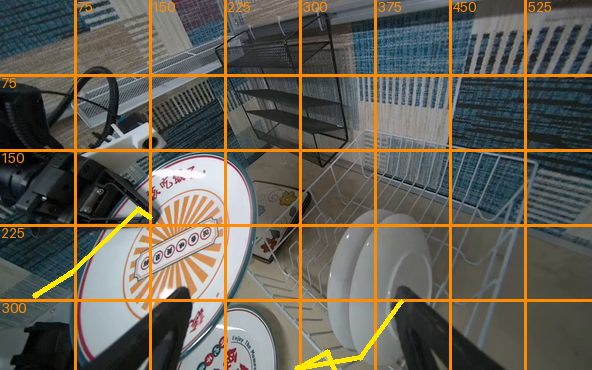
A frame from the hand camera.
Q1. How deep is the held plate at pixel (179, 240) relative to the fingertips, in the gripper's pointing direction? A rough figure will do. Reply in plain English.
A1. Still 0.11 m.

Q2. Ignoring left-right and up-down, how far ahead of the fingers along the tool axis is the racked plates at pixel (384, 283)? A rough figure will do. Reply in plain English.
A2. The racked plates at pixel (384, 283) are 0.12 m ahead.

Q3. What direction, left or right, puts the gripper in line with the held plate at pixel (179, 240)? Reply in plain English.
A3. Confirmed: left.

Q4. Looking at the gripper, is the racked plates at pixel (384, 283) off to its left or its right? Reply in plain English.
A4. The racked plates at pixel (384, 283)? right.

